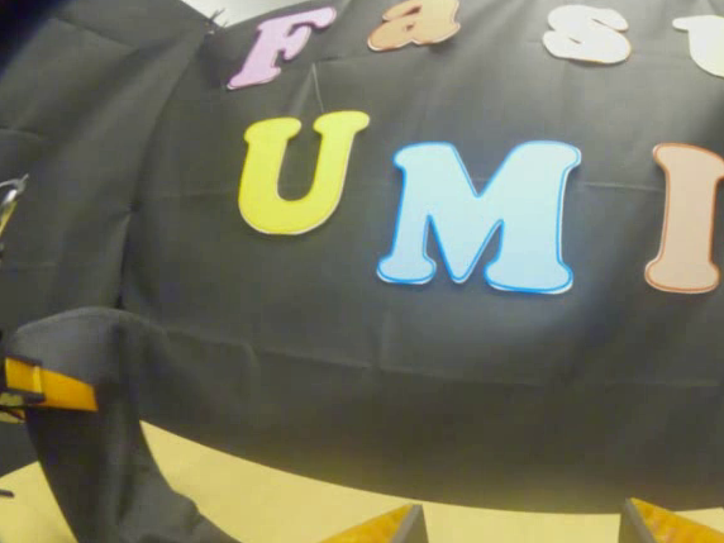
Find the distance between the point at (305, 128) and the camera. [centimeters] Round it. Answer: 80
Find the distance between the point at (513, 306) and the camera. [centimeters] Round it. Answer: 61
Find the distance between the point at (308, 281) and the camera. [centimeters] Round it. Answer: 79
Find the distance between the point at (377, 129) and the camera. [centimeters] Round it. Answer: 73
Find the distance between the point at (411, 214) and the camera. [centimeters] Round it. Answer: 69
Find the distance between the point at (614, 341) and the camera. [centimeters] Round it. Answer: 54
